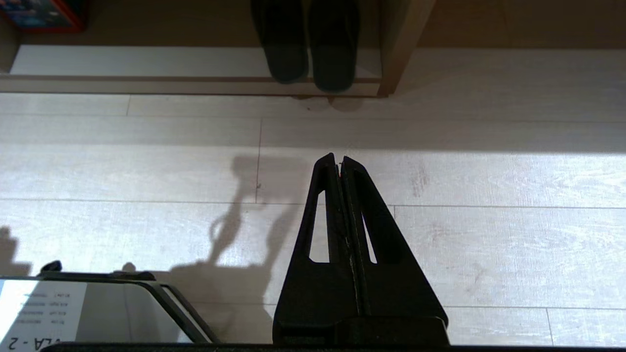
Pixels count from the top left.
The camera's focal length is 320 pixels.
Q1. Would you say point x=213, y=23 lies more than 0.3 metres from where the camera is?
A: No B: Yes
A1. B

Q2. Would you say point x=98, y=28 lies more than 2 metres from where the camera is?
A: No B: Yes
A2. A

Q3. Would you say point x=350, y=98 lies more than 0.4 metres from where the camera is?
A: No B: Yes
A3. B

Q4. Would you say point x=444, y=218 lies more than 0.5 metres from where the camera is?
A: No B: Yes
A4. B

Q5. Would you say point x=280, y=65 lies more than 0.5 metres from where the camera is?
A: No B: Yes
A5. B

Q6. Would you say point x=93, y=186 lies more than 1 metre from where the camera is?
A: No B: Yes
A6. A

Q7. How far back from the lens is point x=20, y=65?
A: 0.144 metres B: 0.309 metres C: 0.662 metres
A7. C

